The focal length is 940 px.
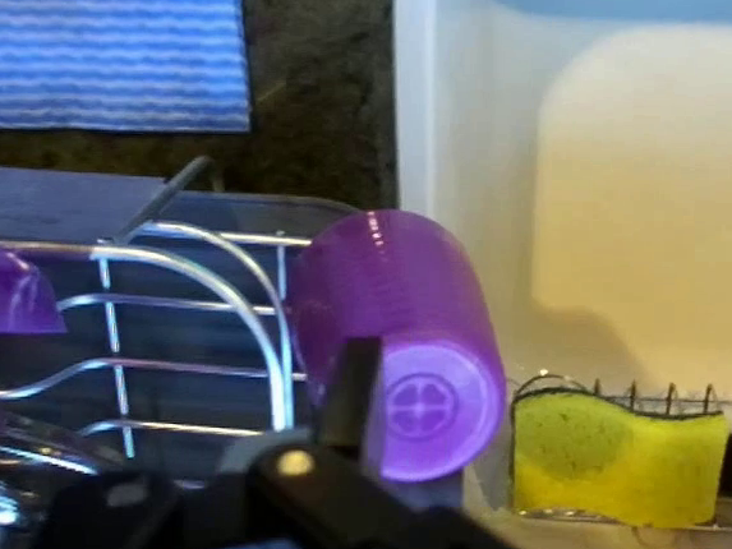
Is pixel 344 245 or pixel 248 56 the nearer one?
pixel 344 245

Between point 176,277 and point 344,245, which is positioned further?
point 176,277

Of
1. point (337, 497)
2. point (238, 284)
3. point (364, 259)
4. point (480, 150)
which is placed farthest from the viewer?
point (480, 150)

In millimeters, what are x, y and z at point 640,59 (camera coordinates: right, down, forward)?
(173, -136, 577)

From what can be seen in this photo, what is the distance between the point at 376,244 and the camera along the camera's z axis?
1.084 feet

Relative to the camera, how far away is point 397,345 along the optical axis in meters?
0.28

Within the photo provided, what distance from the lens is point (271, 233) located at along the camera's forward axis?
369mm

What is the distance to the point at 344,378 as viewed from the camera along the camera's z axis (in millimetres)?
140

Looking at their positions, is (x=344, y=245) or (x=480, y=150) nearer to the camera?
(x=344, y=245)

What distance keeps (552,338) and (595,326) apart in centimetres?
3.2

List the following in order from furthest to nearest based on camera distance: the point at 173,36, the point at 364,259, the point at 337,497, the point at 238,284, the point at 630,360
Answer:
the point at 630,360
the point at 173,36
the point at 238,284
the point at 364,259
the point at 337,497

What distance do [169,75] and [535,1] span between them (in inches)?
10.41

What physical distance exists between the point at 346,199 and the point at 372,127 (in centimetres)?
3.7

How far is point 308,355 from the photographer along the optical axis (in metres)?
0.32

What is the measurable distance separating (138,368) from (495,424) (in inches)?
7.15

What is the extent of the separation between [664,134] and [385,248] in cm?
33.6

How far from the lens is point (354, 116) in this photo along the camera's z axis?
0.40 m

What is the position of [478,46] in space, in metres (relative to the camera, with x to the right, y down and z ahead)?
(0.065, -0.131, 0.535)

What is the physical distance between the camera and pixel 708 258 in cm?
62.7

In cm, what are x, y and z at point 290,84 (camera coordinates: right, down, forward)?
(-3.1, -8.0, 39.9)

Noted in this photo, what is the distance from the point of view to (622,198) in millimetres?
616

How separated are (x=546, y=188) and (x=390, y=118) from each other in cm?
24.9

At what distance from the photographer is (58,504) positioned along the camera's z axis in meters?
0.11
